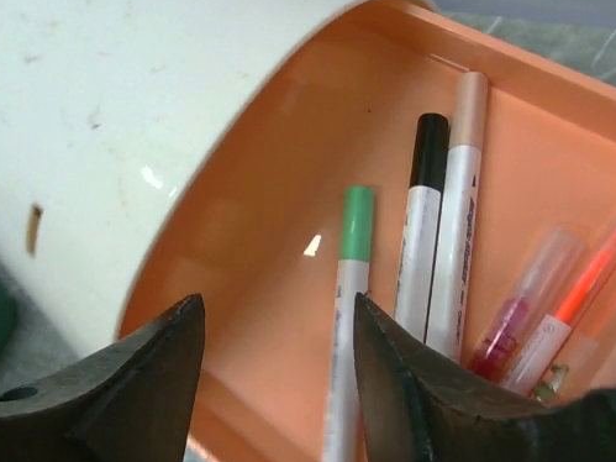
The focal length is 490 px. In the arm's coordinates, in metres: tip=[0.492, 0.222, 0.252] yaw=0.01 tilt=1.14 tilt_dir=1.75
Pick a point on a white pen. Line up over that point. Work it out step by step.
White pen: pixel (461, 192)
Where the gripper would land: (329, 322)
Error right in the image ≈ 0.055 m
Error up in the image ≈ 0.047 m
Image right, in the arm's axes = (cos(yaw), sin(yaw)) = (cos(0.01), sin(0.01)) = (1.000, 0.010)
Image up, in the arm's axes = (-sin(yaw), cos(yaw)) = (-0.010, 1.000)
Move = error right × image right + error up × image up = 0.055 × (1.000, 0.010) + 0.047 × (-0.010, 1.000) = (0.055, 0.048) m
Goal = tip + move = (0.492, 0.222) + (0.055, 0.048) = (0.547, 0.270) m
Length of the move = √(0.055² + 0.048²) = 0.073 m
Lined up before the move (within 0.02 m)? 0.073 ≥ 0.02, so no
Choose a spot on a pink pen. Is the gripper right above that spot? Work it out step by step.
Pink pen: pixel (528, 300)
Where the gripper would land: (329, 322)
Error right in the image ≈ 0.076 m
Error up in the image ≈ 0.006 m
Image right, in the arm's axes = (cos(yaw), sin(yaw)) = (cos(0.01), sin(0.01)) = (1.000, 0.010)
Image up, in the arm's axes = (-sin(yaw), cos(yaw)) = (-0.010, 1.000)
Move = error right × image right + error up × image up = 0.076 × (1.000, 0.010) + 0.006 × (-0.010, 1.000) = (0.076, 0.007) m
Goal = tip + move = (0.492, 0.222) + (0.076, 0.007) = (0.568, 0.229) m
Length of the move = √(0.076² + 0.007²) = 0.076 m
Lined up (within 0.02 m)? 0.076 ≥ 0.02, so no
